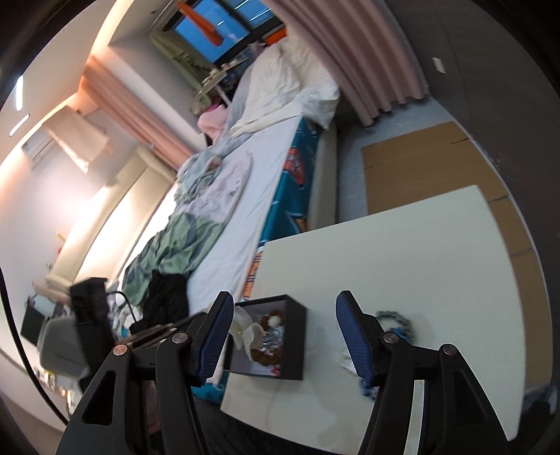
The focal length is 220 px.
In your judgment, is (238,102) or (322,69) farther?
(238,102)

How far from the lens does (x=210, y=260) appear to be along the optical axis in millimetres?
601

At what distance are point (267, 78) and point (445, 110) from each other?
4.248 ft

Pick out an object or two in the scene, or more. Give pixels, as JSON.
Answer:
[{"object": "brown bead bracelet", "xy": [271, 320]}, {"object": "silver chain", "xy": [269, 341]}]

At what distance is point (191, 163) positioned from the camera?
1308 millimetres

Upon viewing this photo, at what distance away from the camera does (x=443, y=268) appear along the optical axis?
22.4 cm

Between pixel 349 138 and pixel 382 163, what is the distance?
473mm

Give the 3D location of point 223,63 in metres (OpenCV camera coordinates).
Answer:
(-0.747, -2.240, 1.948)

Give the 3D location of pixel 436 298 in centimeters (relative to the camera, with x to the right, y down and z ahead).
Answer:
(19.0, 7.1, 21.1)

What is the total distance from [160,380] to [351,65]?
1592 mm

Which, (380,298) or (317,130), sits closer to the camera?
(380,298)

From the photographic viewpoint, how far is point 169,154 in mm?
2029

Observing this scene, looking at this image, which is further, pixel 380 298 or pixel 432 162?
pixel 432 162

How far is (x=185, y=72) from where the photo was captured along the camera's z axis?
1534mm

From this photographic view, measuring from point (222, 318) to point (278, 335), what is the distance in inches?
8.55

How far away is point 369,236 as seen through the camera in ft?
1.09

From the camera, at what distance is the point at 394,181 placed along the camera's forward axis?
0.94 meters

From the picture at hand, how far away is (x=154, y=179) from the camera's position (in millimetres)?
2151
